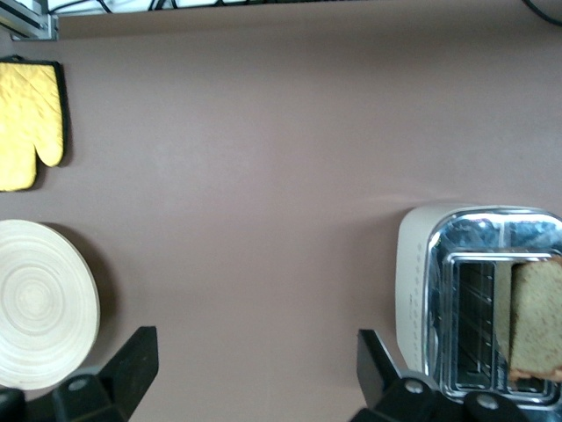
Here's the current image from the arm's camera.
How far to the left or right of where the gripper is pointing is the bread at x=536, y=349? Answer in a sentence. The lateral shift required before the jaws line up with the bread at x=536, y=349 is 26.1cm to the right.
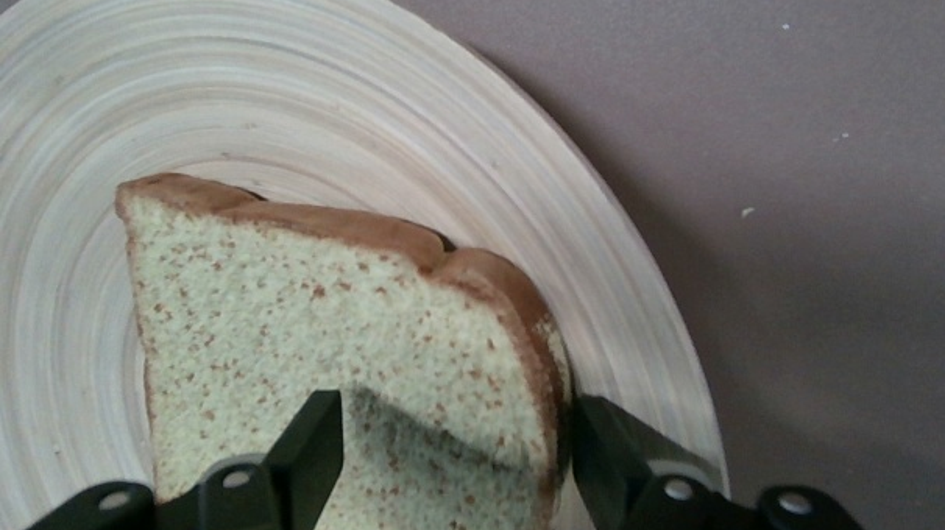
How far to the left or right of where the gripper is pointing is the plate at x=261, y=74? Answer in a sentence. The lateral shift required before the jaws line up with the plate at x=261, y=74 is 5.4cm to the left.
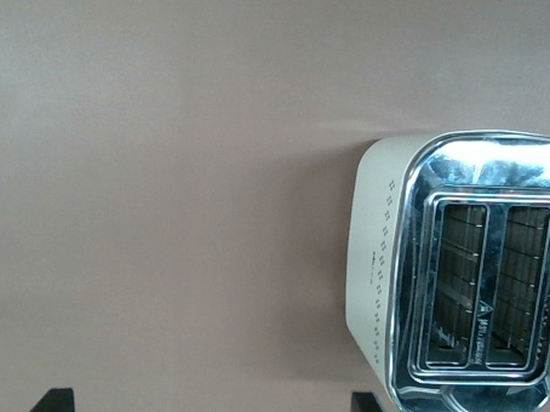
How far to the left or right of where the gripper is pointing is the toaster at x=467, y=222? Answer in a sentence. The lateral shift required before the jaws line up with the toaster at x=467, y=222 is 19.4cm to the right.
